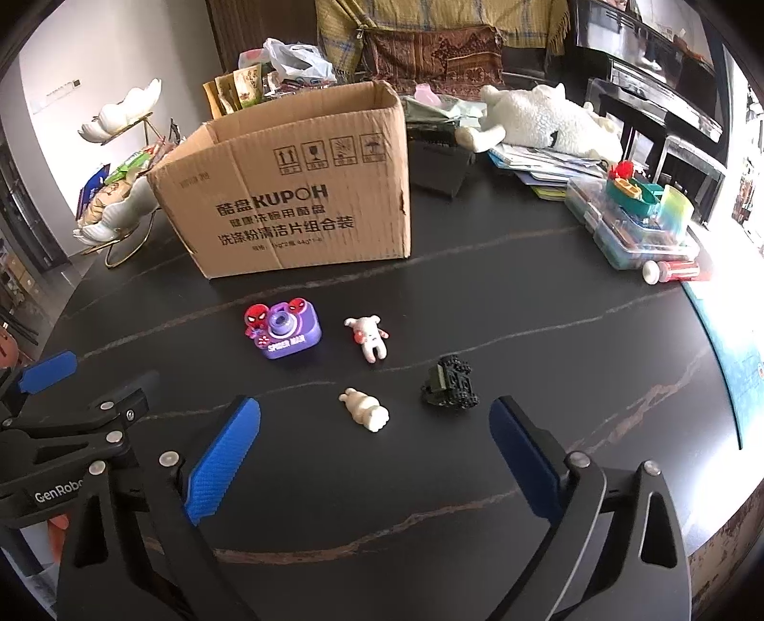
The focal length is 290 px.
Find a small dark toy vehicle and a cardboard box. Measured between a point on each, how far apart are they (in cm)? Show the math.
Small dark toy vehicle: at (447, 387), depth: about 17.1 cm
Cardboard box: at (301, 179), depth: about 21.0 cm
Difference across the image: about 18.1 cm
Depth difference = 21.0 - 17.1 = 3.9 cm
Total distance = sqrt(difference across the image^2 + depth difference^2) = sqrt(18.1^2 + 3.9^2) = 18.5 cm
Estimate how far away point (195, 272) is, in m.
0.32
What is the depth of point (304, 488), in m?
0.17
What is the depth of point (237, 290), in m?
0.29
